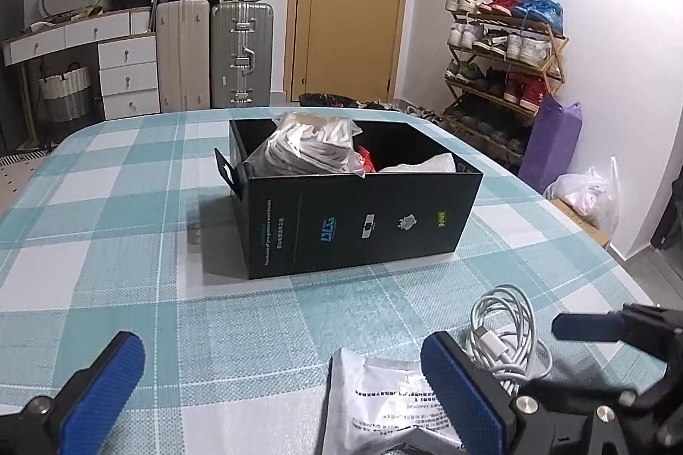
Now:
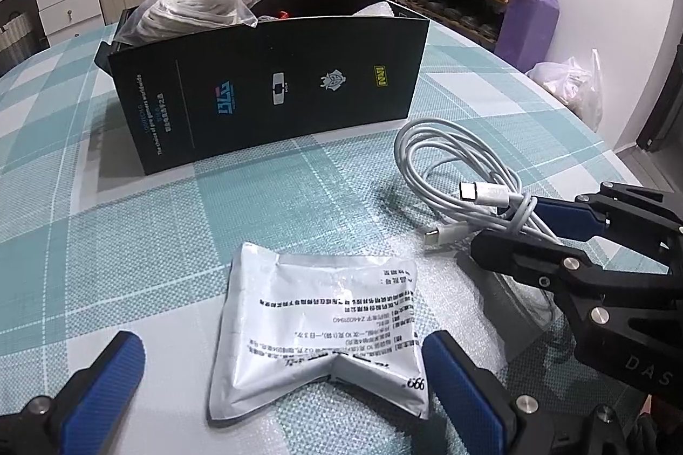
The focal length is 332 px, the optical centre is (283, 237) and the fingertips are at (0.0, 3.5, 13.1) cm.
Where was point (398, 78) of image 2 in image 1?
[453, 221]
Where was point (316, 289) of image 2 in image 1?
[395, 385]
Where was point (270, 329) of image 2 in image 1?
[363, 411]
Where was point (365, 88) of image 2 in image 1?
[428, 228]
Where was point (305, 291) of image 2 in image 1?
[387, 386]
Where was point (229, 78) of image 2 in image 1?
[335, 214]
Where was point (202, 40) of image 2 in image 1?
[323, 182]
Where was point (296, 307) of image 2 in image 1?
[381, 397]
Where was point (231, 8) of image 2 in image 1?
[344, 156]
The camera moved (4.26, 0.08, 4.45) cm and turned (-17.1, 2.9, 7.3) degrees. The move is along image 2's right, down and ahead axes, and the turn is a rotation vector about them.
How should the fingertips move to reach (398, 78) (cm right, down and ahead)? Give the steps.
Same point in image 1: (453, 221)
Lens distortion: too large to triangulate
Estimated depth ≈ 18.1 cm
Right of the camera ≈ 7.1 cm
Down from the camera ≈ -9.9 cm
From the fingertips = (right, down, depth) − fingertips = (7.1, -9.9, 18.1) − (0.0, 3.5, 13.1) = (7.1, -13.4, 5.0) cm
Is that point where the fingertips would close? no
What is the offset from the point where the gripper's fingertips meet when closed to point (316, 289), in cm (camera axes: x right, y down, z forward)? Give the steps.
Same point in image 1: (395, 385)
Lens distortion: too large to triangulate
Estimated depth ≈ 12.3 cm
Right of the camera = (x − centre x) × depth ÷ focal length = (316 − 283) × 12.3 ÷ 332 = 1.2 cm
Down from the camera = (y − centre y) × depth ÷ focal length = (289 − 237) × 12.3 ÷ 332 = 1.9 cm
From the fingertips = (right, down, depth) − fingertips = (1.2, 1.9, 12.3) − (0.0, 3.5, 13.1) = (1.2, -1.6, -0.8) cm
Is that point where the fingertips would close? maybe
